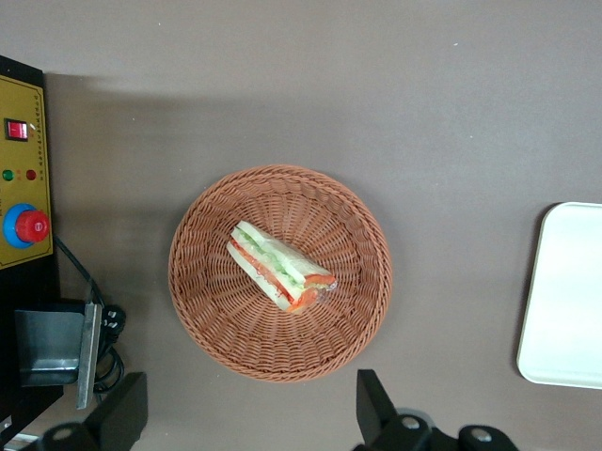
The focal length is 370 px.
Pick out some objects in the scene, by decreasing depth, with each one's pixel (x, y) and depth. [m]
- brown wicker basket: [225, 313], 0.530 m
- white tray: [561, 343], 0.518 m
- yellow control box: [25, 234], 0.464 m
- sandwich: [293, 282], 0.403 m

